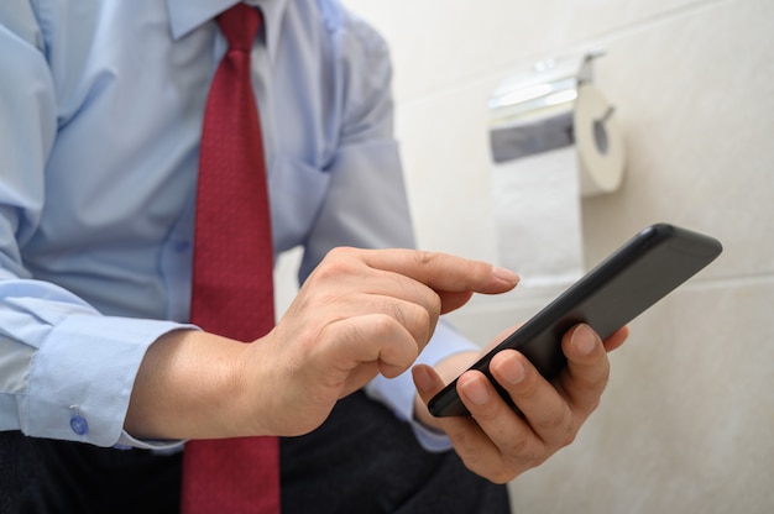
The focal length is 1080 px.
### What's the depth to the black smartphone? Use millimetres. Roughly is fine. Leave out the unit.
517

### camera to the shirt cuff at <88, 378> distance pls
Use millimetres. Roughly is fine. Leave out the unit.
558

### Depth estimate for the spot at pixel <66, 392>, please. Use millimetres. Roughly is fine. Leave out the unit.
559

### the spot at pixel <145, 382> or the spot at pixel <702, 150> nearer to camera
spot at pixel <145, 382>

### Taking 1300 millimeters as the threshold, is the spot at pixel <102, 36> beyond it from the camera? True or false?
False.

